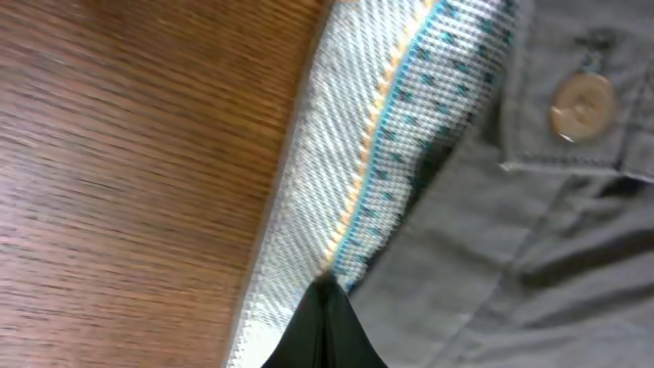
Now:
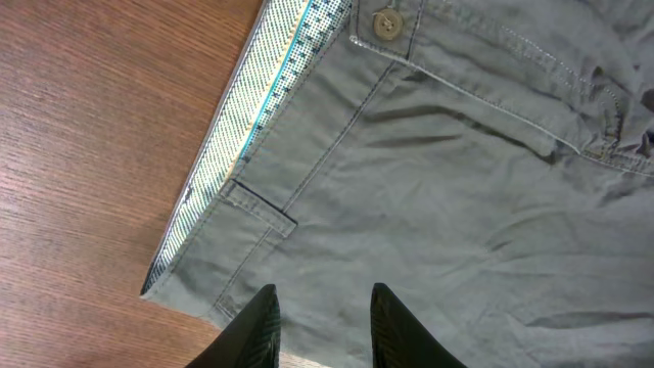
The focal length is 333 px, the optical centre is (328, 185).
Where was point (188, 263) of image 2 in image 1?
out of view
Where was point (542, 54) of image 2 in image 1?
out of view
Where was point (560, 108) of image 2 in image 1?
out of view
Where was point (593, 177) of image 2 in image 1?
out of view
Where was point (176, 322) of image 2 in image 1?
out of view
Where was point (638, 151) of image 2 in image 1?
out of view
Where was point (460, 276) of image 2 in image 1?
out of view
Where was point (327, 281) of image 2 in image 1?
out of view
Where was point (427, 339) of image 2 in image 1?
on the gripper
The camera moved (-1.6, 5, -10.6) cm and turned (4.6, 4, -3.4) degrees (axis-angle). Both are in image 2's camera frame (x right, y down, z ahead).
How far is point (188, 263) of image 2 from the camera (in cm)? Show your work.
Match in image 1: out of view, so can't triangulate
Depth ≈ 19.5 cm
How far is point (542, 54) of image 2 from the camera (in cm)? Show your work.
Match in image 1: out of view, so can't triangulate
Depth ≈ 20.9 cm
